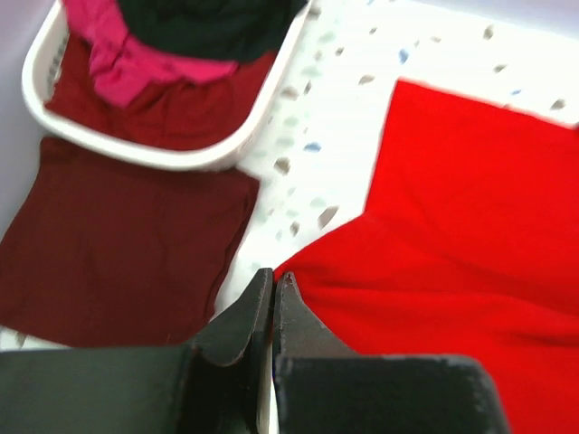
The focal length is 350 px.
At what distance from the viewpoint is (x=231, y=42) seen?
0.331 metres

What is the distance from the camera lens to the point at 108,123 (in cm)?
34.5

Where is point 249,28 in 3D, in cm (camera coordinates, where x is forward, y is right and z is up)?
(33.2, -4.4, 18.2)

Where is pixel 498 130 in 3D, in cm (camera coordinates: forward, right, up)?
(37.6, 21.8, 9.6)

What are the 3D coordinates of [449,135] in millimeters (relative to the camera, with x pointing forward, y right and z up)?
(378, 166, 91)

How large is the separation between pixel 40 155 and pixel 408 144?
399mm

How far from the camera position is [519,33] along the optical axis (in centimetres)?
40.2

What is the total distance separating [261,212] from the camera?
37.2cm

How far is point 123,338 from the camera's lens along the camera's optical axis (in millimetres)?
331

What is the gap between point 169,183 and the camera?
36.0cm

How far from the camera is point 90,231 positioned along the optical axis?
1.163 ft

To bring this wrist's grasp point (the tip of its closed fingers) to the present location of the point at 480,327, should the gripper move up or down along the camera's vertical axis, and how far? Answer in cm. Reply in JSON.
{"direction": "down", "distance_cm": 6.6}

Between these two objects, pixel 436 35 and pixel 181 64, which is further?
pixel 436 35

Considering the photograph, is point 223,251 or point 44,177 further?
point 44,177

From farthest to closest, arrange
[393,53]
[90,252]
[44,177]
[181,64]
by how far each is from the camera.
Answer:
[393,53] → [44,177] → [90,252] → [181,64]

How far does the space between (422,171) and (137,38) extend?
307 mm

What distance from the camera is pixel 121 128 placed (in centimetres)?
34.9

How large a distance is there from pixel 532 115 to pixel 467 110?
6.9 cm

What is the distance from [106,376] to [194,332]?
31.6cm

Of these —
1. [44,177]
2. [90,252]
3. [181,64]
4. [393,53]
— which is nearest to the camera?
[181,64]

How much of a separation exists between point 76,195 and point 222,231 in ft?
0.532

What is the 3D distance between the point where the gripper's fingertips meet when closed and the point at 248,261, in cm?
21.7

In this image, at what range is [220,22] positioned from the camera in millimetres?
325

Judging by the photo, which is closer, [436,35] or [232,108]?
[232,108]

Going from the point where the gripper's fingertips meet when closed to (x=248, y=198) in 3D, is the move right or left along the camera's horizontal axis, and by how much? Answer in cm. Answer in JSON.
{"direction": "left", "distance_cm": 3.9}

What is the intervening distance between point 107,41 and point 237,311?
0.341 meters

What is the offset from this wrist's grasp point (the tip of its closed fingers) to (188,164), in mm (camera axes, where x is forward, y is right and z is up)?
(147, -81, 71)
